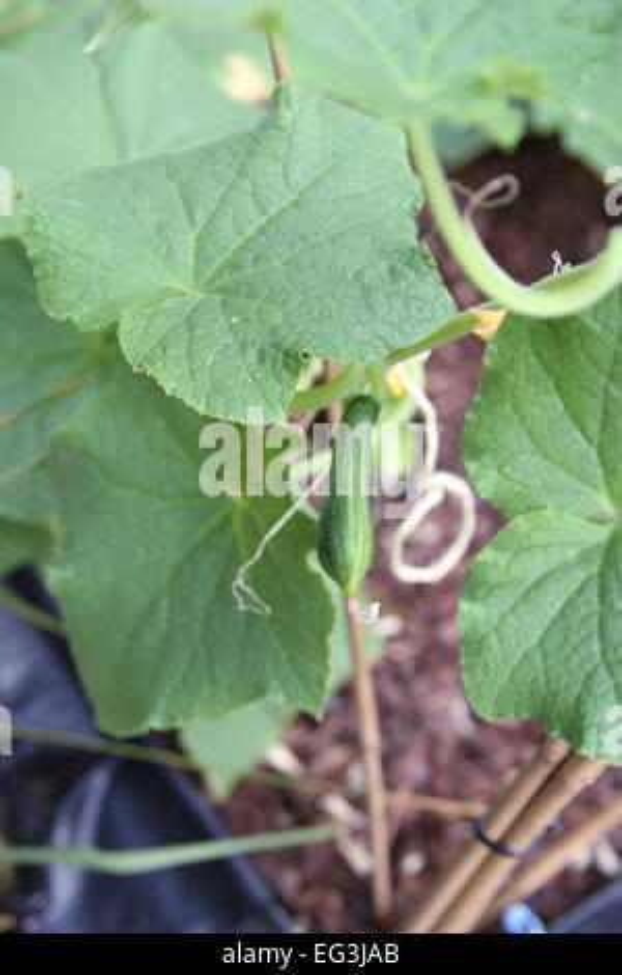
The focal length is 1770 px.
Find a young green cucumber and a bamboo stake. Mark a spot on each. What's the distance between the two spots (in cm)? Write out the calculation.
Young green cucumber: at (349, 500), depth ≈ 66.2 cm
Bamboo stake: at (372, 766), depth ≈ 89.9 cm
Gap in the image plane ≈ 13.7 cm
Depth gap = 89.9 - 66.2 = 23.7 cm
Total distance = √(gap in the image plane² + depth gap²) = √(13.7² + 23.7²) = 27.4 cm
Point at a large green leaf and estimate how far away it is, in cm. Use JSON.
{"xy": [245, 254], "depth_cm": 68.8}
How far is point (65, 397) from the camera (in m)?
0.919
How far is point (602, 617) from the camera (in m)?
0.670
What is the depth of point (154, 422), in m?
0.800
